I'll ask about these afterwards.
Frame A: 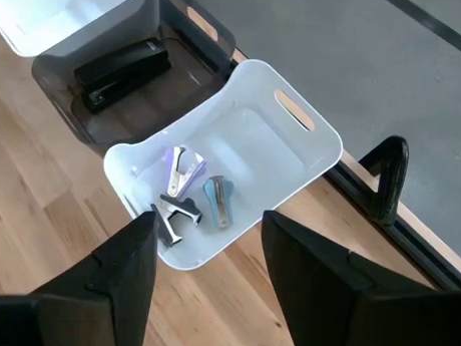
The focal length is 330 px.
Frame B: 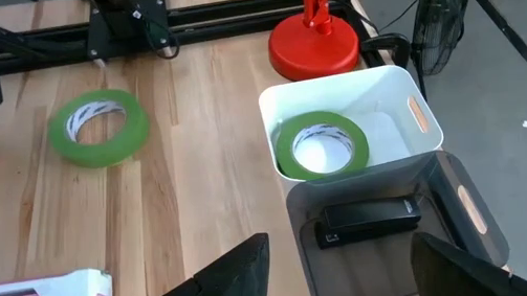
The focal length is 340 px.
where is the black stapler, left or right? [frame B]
right
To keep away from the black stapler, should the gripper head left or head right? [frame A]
right
